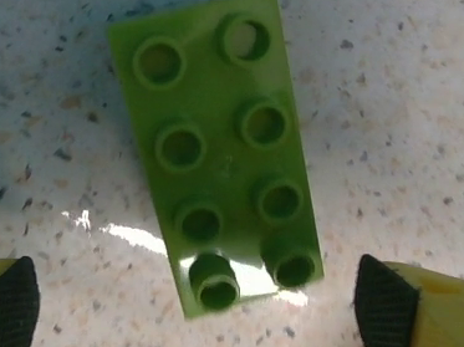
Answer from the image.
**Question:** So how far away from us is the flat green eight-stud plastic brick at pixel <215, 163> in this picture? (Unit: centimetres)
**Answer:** 9.4

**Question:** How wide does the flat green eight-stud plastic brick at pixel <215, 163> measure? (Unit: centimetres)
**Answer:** 3.1

